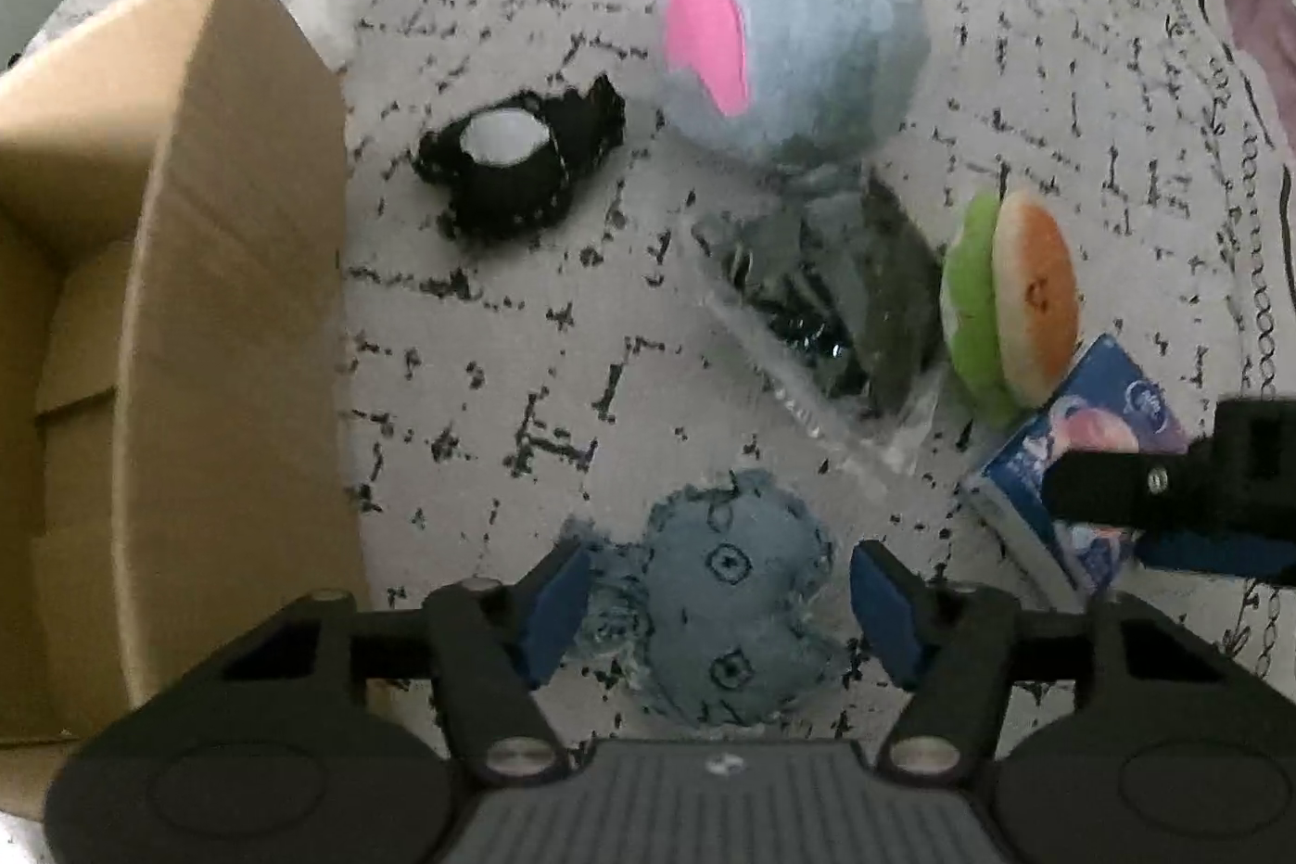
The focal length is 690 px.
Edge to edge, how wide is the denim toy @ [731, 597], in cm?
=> Maybe 5.6 centimetres.
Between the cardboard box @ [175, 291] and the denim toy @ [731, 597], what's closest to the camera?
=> The cardboard box, it seems.
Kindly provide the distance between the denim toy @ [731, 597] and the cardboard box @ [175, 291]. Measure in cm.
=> 12.8 centimetres or so.
